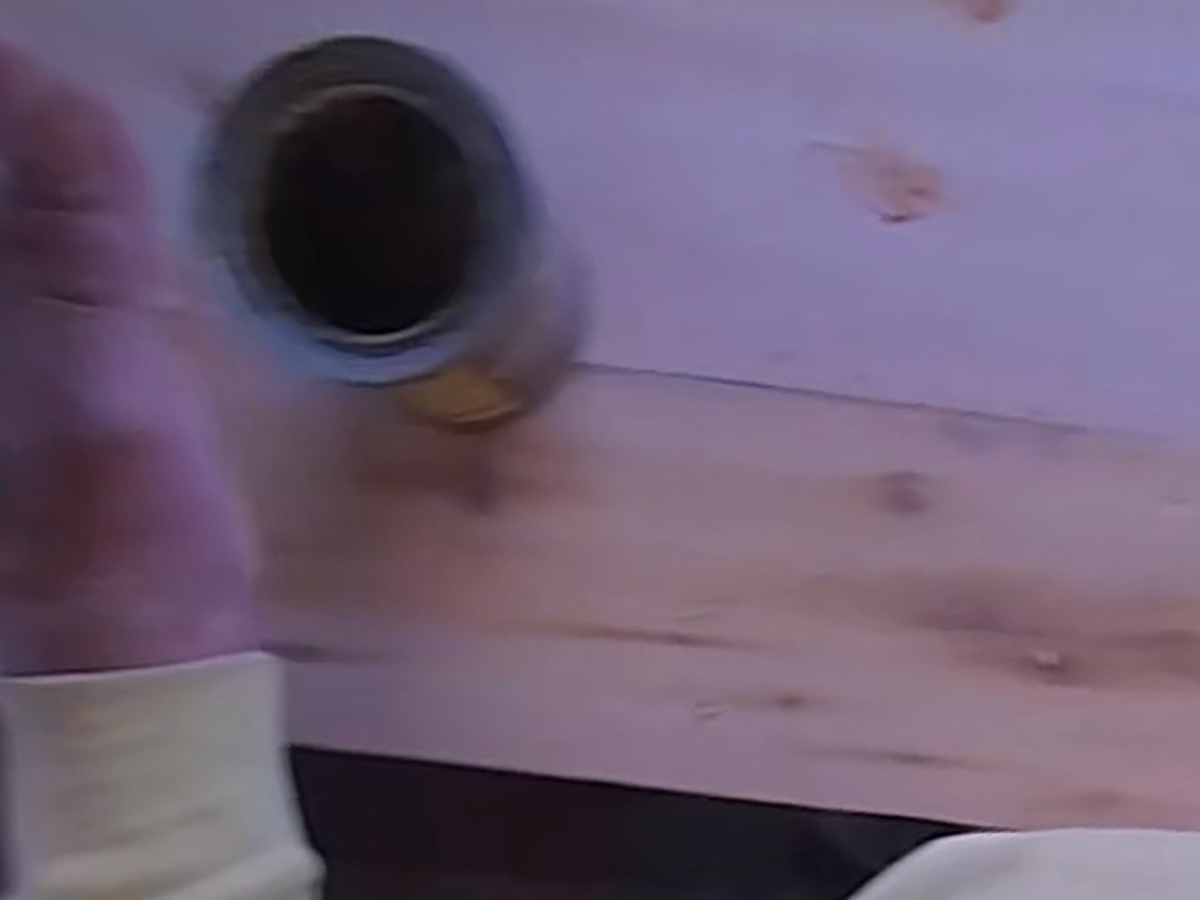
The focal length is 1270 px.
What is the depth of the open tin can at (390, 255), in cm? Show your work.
Edges: (199, 241), (572, 243)
Actual size ≈ 10.8 cm
Size in pixels = sqrt((572 - 199)^2 + (243 - 241)^2) = 373 px
Distance = focal length * actual size / size in pixels = 1270 * 10.8 / 373 = 36.8 cm
